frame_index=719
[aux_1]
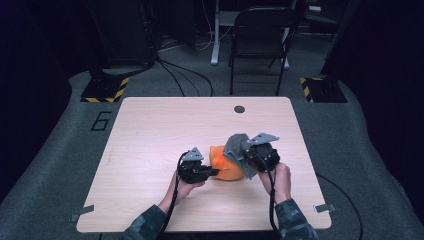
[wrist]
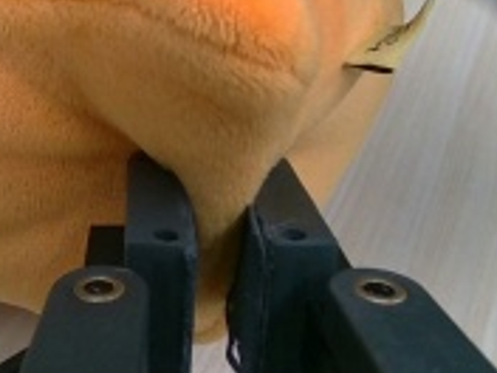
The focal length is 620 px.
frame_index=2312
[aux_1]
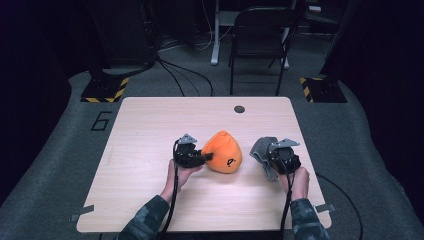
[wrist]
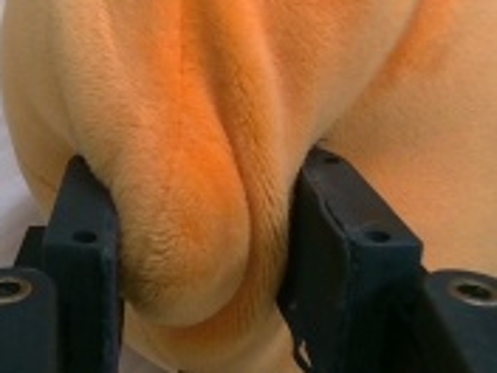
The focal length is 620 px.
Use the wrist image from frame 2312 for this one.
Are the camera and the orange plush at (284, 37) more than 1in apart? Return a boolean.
True
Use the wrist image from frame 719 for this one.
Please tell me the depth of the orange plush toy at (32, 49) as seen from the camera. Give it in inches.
3.3in from the camera.
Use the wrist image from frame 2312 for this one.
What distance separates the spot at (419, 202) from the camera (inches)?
Approximately 4.5in.
